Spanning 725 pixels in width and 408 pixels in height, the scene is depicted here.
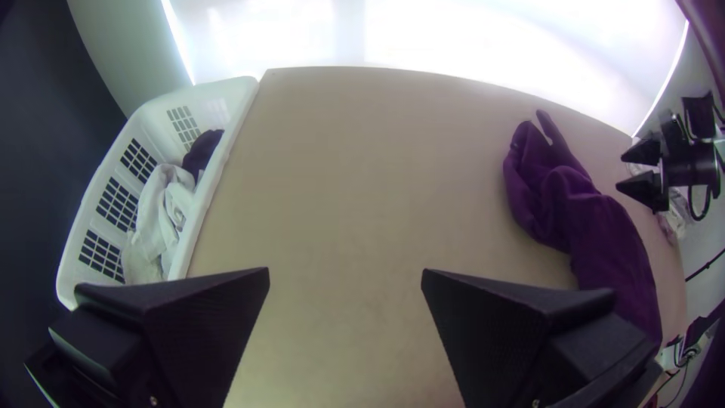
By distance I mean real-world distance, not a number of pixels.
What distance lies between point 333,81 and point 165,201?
1.387ft

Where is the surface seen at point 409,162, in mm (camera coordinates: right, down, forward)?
(93, -67, 360)

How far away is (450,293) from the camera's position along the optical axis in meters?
0.085

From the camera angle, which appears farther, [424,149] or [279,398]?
[424,149]

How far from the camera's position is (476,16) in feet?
1.616

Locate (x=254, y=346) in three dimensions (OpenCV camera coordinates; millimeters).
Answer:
(-97, 149, 243)

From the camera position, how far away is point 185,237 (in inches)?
11.63

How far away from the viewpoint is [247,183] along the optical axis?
353mm

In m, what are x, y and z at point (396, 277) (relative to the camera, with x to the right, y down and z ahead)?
(0.058, 0.076, 0.279)

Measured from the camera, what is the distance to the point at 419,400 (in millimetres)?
208

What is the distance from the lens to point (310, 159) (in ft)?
1.212

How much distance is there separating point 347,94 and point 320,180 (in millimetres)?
200

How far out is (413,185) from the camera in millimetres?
341

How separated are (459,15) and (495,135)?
41.0 cm

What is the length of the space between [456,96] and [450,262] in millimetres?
342

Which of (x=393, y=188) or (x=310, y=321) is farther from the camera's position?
(x=393, y=188)

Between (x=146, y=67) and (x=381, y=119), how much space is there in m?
0.963

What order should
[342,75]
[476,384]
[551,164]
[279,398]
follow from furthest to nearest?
[342,75]
[551,164]
[279,398]
[476,384]

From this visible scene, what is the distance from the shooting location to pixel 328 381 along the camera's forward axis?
8.81 inches

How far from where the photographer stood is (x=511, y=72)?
0.609 m

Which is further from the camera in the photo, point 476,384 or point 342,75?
point 342,75

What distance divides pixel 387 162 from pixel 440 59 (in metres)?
0.512

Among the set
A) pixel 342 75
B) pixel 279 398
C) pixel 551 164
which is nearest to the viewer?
pixel 279 398
